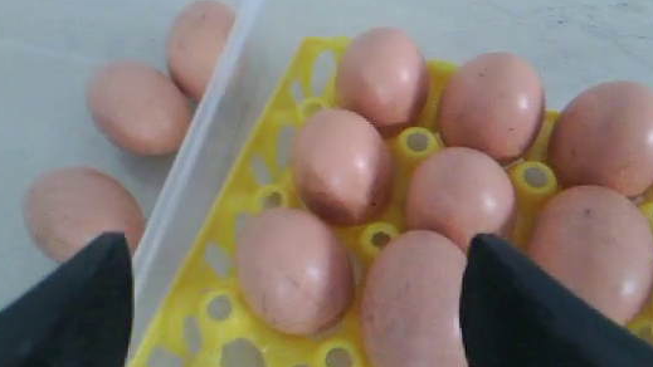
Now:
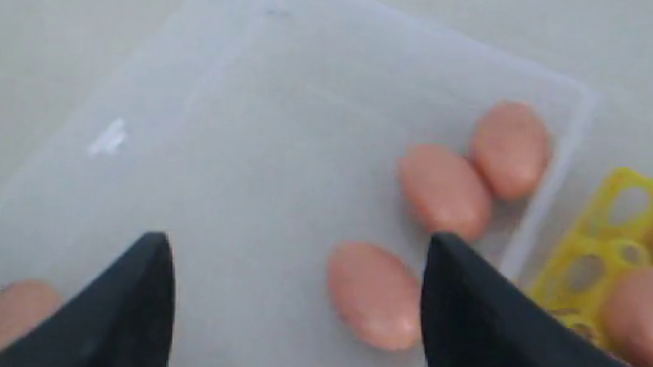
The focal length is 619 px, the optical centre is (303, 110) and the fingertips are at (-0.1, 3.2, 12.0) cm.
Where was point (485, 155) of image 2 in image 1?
[174, 60]
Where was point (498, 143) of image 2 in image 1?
[182, 43]
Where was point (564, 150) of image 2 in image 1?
[237, 30]
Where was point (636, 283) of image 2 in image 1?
[305, 133]
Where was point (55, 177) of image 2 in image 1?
out of view
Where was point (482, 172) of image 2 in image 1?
[175, 78]
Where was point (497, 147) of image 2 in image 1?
[181, 48]
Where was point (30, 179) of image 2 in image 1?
out of view
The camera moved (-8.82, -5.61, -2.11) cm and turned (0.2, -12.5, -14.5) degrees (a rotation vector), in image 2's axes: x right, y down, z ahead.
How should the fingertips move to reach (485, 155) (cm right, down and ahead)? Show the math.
In image 1: (174, 60)
Lens distortion: small
Corrected for the turn = (174, 60) rotated by (-0.2, 12.5, 14.5) degrees = (325, 50)
Disparity in x = 325 - 485 = -160 px
Pixels from centre = 325 - 303 = 22 px
Depth = (focal length * move right - pixels from centre * move ahead) / disparity = (619 * (-8.82) - 22 * (-2.11)) / (-160) = (-5459.58 - (-46.42)) / (-160) = -5413.16 / (-160) = 33.8 cm
Right of the camera = (x - centre x) * depth / focal length = (485 - 303) * 33.8 / 619 = 9.9 cm
Down from the camera = (y - centre y) * depth / focal length = (155 - 110) * 33.8 / 619 = 2.5 cm
Offset = (right, down, depth) - fingertips = (9.9, 2.5, 33.8) - (-0.1, 3.2, 12.0) = (10.0, -0.7, 21.8) cm
Between the fingers? no
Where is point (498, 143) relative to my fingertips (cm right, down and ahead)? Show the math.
In image 1: (182, 43)
Lens distortion: small
Corrected for the turn = (182, 43) rotated by (-0.2, 12.5, 14.5) degrees = (337, 35)
Disparity in x = 337 - 498 = -161 px
Pixels from centre = 337 - 303 = 34 px
Depth = (focal length * move right - pixels from centre * move ahead) / disparity = (619 * (-8.82) - 34 * (-2.11)) / (-161) = (-5459.58 - (-71.74)) / (-161) = -5387.84 / (-161) = 33.5 cm
Right of the camera = (x - centre x) * depth / focal length = (498 - 303) * 33.5 / 619 = 10.6 cm
Down from the camera = (y - centre y) * depth / focal length = (143 - 110) * 33.5 / 619 = 1.8 cm
Offset = (right, down, depth) - fingertips = (10.6, 1.8, 33.5) - (-0.1, 3.2, 12.0) = (10.7, -1.4, 21.5) cm
Between the fingers? no
